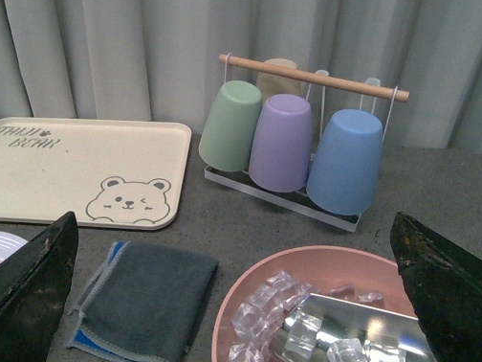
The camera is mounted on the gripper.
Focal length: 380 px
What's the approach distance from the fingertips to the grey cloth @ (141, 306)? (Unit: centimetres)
Roughly 16.8 cm.

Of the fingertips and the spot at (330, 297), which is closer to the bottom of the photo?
The spot at (330, 297).

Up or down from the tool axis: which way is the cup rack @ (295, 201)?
Down.

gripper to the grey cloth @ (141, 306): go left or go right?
Left.

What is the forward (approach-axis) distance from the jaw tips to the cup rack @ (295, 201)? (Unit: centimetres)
Roughly 32.9 cm.

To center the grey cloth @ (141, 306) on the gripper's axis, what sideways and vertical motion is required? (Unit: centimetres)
Left: 6.3 cm, then down: 26.9 cm.

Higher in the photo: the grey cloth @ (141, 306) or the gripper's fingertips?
The gripper's fingertips.

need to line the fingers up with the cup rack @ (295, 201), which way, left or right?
Right.

